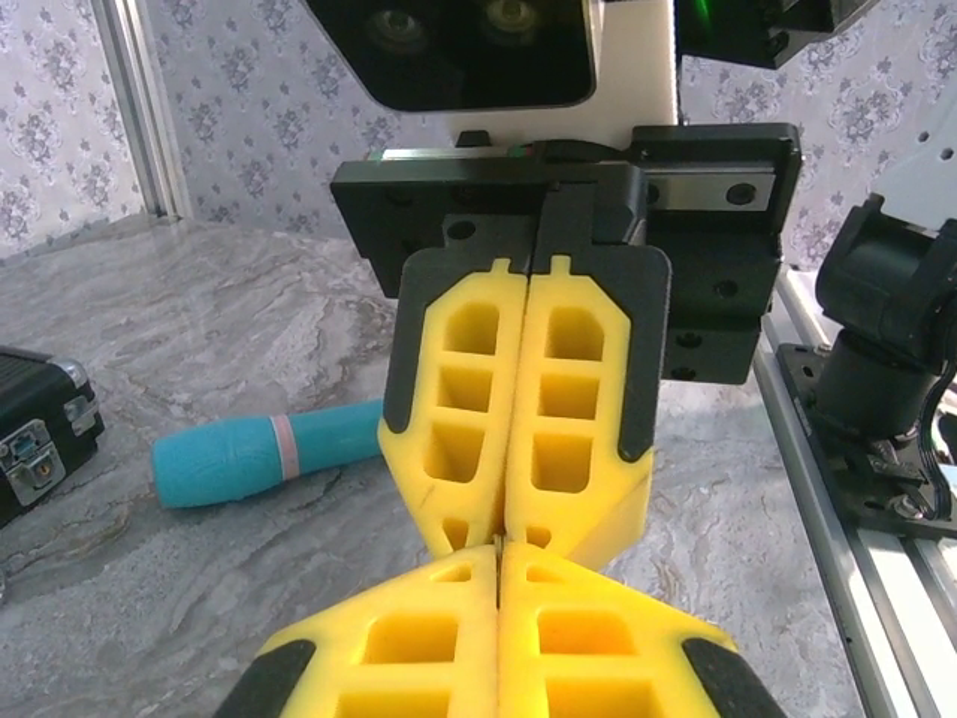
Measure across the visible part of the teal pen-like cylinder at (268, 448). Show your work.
Actual size ≈ 3.8 cm
Opposite edges: (262, 416), (275, 485)
Size in the image = √((275 - 262)² + (485 - 416)²) = 70 px
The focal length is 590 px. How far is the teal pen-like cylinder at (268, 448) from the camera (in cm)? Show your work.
Depth = focal length · actual size / size in the image = 590 · 3.8 / 70 = 32.0 cm
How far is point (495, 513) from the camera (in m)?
0.103
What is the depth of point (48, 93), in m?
0.621
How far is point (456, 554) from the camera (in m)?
0.086
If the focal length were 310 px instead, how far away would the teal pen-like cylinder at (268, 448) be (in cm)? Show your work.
Depth = focal length · actual size / size in the image = 310 · 3.8 / 70 = 16.8 cm
